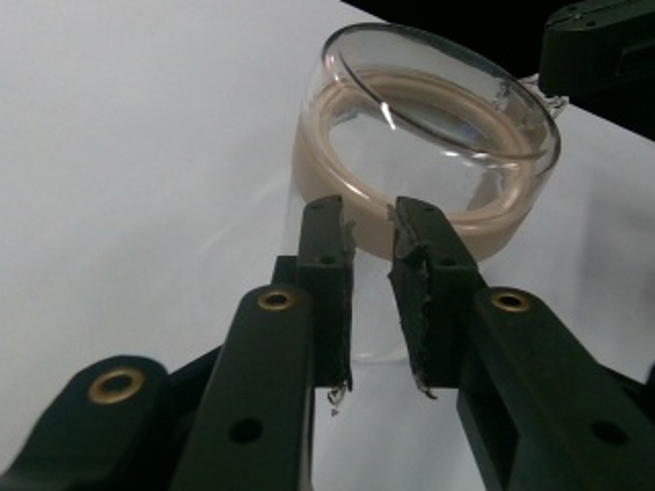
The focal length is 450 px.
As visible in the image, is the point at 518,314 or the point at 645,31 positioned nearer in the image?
the point at 518,314

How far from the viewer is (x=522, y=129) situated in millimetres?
152

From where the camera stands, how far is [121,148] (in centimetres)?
25.0

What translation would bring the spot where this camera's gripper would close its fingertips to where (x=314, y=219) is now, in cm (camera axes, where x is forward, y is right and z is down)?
(-0.7, -1.1, -0.1)

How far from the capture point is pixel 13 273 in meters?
0.194

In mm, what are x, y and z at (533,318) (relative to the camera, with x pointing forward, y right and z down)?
(70, 33, 12)

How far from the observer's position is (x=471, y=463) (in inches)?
6.81

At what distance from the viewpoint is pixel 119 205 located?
0.225 metres

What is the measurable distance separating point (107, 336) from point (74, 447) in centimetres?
14.7

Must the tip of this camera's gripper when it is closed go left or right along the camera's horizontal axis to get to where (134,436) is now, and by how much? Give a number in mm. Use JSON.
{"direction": "left", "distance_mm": 30}

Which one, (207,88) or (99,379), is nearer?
(99,379)

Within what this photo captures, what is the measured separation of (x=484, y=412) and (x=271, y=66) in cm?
30.3

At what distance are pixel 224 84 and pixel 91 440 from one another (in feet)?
0.932

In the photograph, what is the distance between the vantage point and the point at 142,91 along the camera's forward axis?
28.3 cm

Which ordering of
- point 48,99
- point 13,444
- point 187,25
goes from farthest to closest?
point 187,25 → point 48,99 → point 13,444

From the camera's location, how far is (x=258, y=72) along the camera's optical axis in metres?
0.315

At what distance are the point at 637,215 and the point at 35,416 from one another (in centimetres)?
34.2

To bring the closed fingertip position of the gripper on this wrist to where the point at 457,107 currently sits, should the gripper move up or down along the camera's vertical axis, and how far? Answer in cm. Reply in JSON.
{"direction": "up", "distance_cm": 4.5}

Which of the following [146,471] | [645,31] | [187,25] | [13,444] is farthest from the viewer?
[187,25]

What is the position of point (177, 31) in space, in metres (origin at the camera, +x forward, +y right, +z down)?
(0.331, -0.111, -0.159)

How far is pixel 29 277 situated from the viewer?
7.63 inches

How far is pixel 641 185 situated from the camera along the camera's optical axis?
305 millimetres

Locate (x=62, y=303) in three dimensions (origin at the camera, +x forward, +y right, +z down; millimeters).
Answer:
(189, -111, 25)

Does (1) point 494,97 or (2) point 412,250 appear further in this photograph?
(1) point 494,97

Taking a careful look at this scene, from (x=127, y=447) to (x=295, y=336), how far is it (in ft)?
0.086

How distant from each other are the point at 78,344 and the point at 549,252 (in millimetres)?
241

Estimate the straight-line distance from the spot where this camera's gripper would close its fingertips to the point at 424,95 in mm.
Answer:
77
